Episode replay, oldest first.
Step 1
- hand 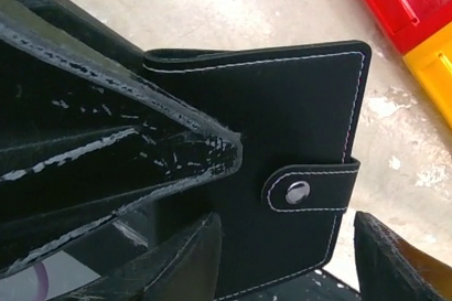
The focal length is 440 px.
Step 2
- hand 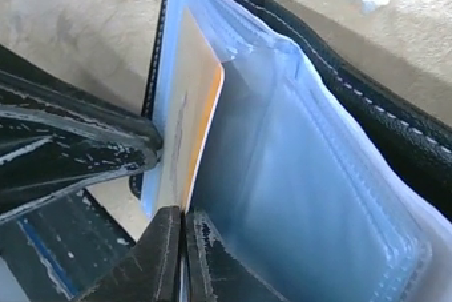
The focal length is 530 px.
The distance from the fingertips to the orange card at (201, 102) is 0.034 m.
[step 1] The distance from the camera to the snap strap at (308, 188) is 0.161 m.
